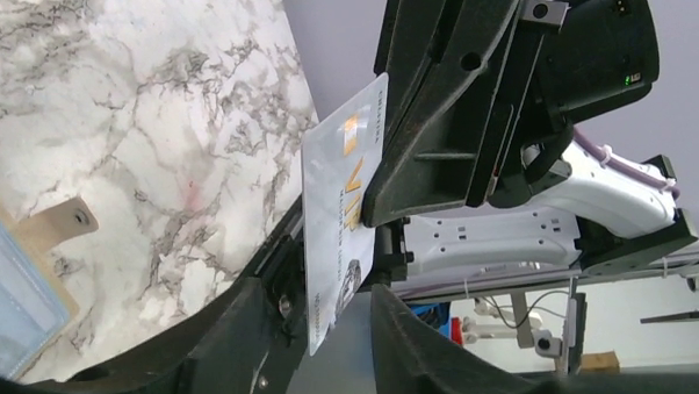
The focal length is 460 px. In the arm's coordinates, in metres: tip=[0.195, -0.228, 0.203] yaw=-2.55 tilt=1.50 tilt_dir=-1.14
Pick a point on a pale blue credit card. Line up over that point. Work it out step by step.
Pale blue credit card: at (11, 310)
Where the gripper would land: (311, 295)
Error right in the picture ≈ 0.015 m (measured in the arm's xy plane; from this camera angle, the point appears left of the landing spot)
Error up in the picture ≈ 0.026 m (measured in the arm's xy plane; from this camera angle, the point appears below the landing spot)
Picture right, in the arm's axes = (cos(yaw), sin(yaw)) = (cos(-2.55), sin(-2.55)) = (-0.830, -0.558)
Picture up, in the arm's axes = (-sin(yaw), cos(yaw)) = (0.558, -0.830)
Move = error right × picture right + error up × picture up = 0.015 × (-0.830, -0.558) + 0.026 × (0.558, -0.830) = (0.002, -0.030) m
Target = tip + move = (0.195, -0.228) + (0.002, -0.030) = (0.197, -0.258) m
Length of the move = √(0.002² + (-0.030)²) = 0.030 m
Already lined up (within 0.02 m)? 0.030 ≥ 0.02, so no
